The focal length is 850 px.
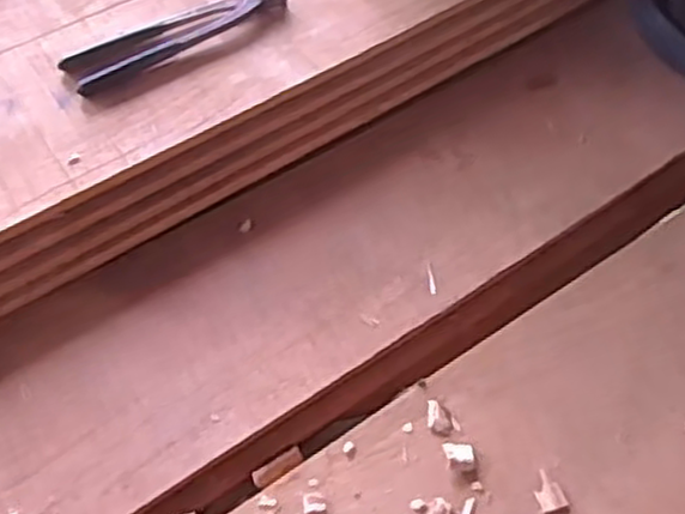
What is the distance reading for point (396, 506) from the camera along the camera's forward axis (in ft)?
1.936

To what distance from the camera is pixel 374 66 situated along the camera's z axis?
0.762 metres

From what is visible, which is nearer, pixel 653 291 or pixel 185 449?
pixel 185 449

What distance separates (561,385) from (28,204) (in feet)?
1.389

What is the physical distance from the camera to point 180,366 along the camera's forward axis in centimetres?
63.3

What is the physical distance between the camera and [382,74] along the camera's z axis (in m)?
0.767

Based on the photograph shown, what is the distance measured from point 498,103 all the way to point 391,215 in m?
0.172

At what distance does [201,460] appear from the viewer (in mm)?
597

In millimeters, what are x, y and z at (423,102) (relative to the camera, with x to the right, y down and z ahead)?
(75, -146, 792)

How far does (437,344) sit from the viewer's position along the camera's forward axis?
0.684 meters

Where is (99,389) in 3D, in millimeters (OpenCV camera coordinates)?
(-178, 96, 620)

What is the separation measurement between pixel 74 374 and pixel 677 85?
60.2cm

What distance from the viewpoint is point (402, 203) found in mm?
727

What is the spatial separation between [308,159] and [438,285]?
0.164 metres

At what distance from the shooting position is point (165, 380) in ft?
2.056

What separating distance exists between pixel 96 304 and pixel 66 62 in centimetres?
22.6

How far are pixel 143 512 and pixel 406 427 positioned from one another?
0.625ft

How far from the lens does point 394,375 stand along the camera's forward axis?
666 mm

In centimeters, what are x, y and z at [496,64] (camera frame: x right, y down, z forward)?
(14.9, -19.0, 82.5)

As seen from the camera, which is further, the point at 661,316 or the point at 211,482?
the point at 661,316
